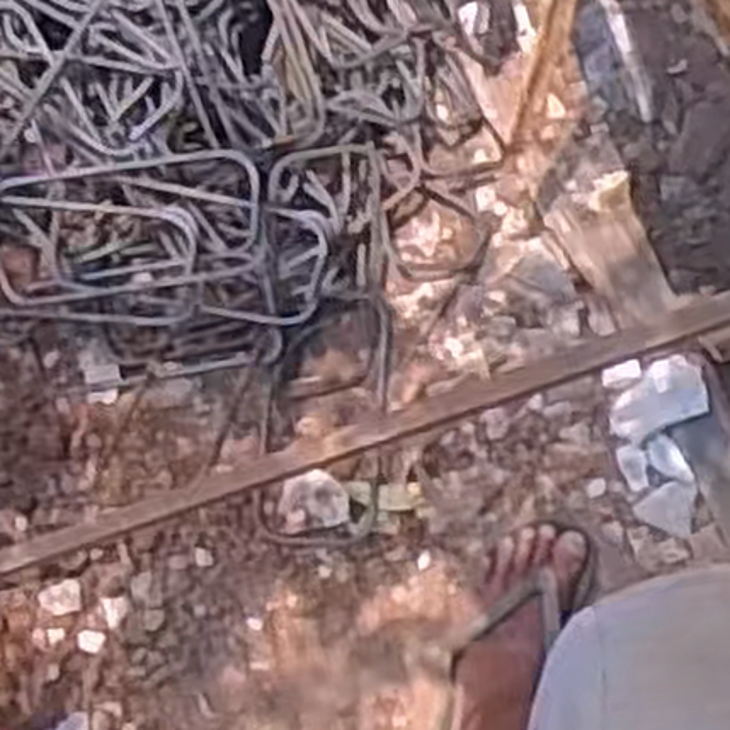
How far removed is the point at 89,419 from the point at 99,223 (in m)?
0.190

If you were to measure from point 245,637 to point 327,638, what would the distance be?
82 millimetres

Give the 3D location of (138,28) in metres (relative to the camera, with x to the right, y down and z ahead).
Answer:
(-0.213, -0.318, 1.281)

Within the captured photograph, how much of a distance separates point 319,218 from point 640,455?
40.0cm

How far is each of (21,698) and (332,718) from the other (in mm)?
292

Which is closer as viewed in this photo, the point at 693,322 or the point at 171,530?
the point at 693,322

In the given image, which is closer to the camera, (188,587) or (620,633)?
(620,633)

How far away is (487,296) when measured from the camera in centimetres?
136.8

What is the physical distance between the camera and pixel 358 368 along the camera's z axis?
138.7 centimetres

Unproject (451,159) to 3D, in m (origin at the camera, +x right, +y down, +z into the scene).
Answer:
(0.091, -0.216, 1.409)

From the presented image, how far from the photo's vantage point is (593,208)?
136.0 cm

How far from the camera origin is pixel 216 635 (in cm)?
132.4

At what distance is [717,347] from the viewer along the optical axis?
4.334ft

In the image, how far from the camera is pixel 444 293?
4.535 feet

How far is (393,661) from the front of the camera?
1.366 m

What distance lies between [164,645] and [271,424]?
0.764 feet

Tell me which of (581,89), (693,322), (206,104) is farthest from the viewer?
(581,89)

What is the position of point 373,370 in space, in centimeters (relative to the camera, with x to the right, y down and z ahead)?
(1.0, 0.5, 138.2)

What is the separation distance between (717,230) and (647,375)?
18.5 centimetres

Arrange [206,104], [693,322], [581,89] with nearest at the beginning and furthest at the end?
[693,322] → [206,104] → [581,89]

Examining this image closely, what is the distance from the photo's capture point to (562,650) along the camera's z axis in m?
0.892

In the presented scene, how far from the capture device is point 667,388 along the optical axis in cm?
131.5

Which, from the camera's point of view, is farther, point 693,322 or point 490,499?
point 490,499
